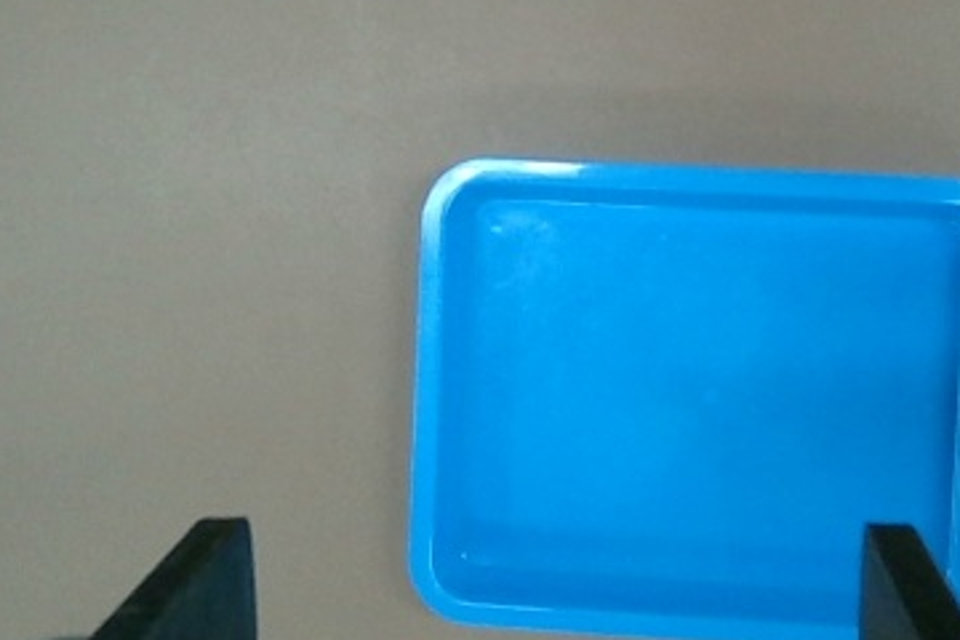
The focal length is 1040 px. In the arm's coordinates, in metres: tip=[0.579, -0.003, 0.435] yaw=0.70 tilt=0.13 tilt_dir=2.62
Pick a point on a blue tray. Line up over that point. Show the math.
Blue tray: pixel (694, 377)
Where the gripper would land: (640, 320)
Gap right in the picture ≈ 0.031 m
Gap up in the picture ≈ -0.034 m
Picture right, in the arm's axes = (cos(yaw), sin(yaw)) = (cos(0.70), sin(0.70)) = (0.765, 0.644)
Picture up, in the arm's axes = (-sin(yaw), cos(yaw)) = (-0.644, 0.765)
Move = gap right × picture right + gap up × picture up = 0.031 × (0.765, 0.644) + (-0.034) × (-0.644, 0.765) = (0.046, -0.006) m
Goal = tip + move = (0.579, -0.003) + (0.046, -0.006) = (0.625, -0.009) m
Length of the move = √(0.046² + (-0.006)²) = 0.046 m
Already lined up (within 0.02 m)? 0.046 ≥ 0.02, so no
